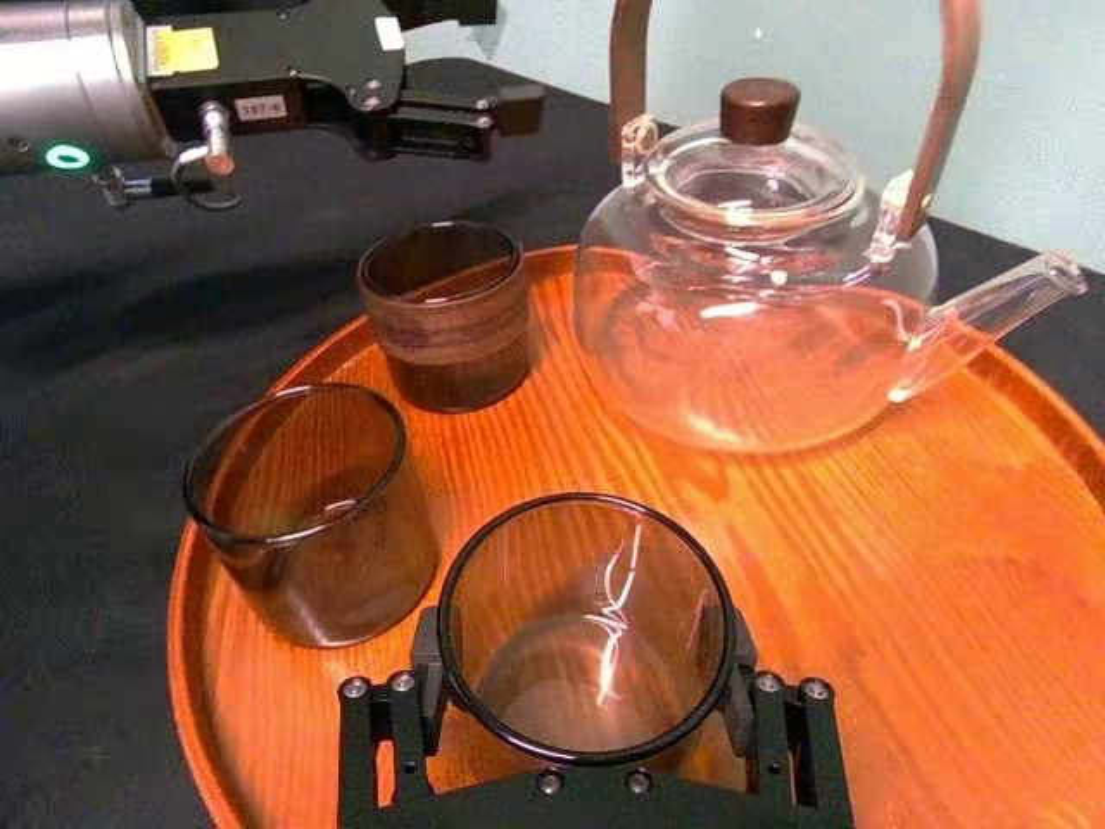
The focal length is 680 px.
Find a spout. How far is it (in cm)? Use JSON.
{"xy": [972, 320], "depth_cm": 22.5}
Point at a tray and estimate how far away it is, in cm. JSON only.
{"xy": [915, 562], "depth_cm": 22.8}
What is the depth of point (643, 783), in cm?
12.4
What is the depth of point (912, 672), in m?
0.20
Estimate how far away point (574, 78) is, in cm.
63.6
